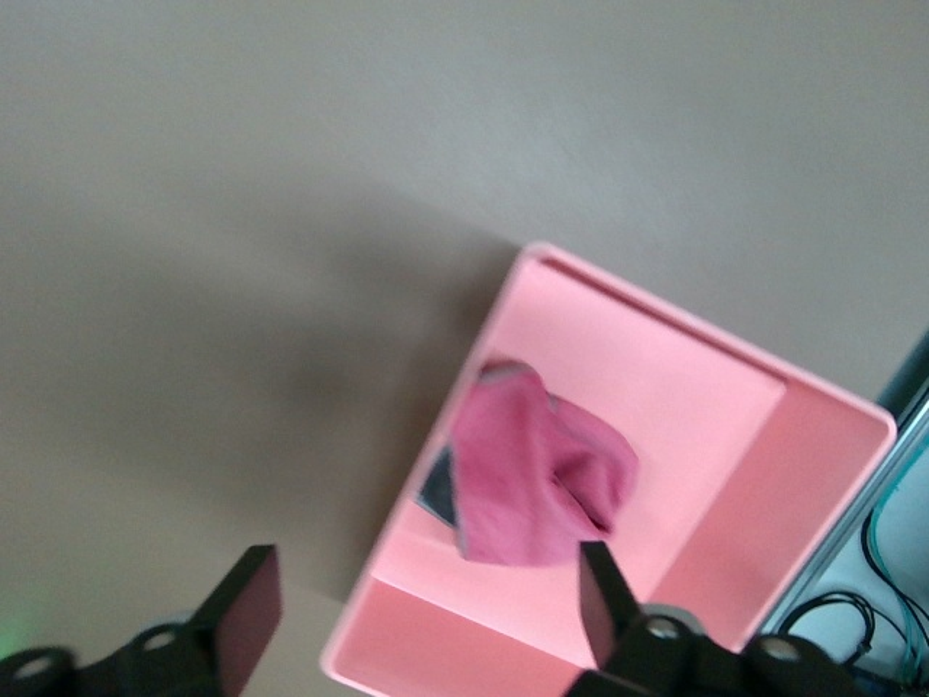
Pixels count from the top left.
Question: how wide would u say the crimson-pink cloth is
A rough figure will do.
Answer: 14 cm

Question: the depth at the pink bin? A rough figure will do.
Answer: 42 cm

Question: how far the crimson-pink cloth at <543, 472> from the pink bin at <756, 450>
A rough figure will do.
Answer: 17 cm

